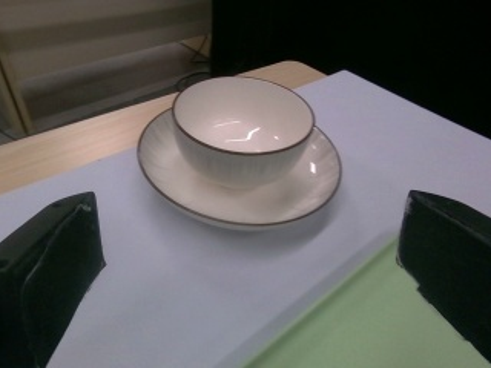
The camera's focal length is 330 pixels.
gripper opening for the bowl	10.6 cm.
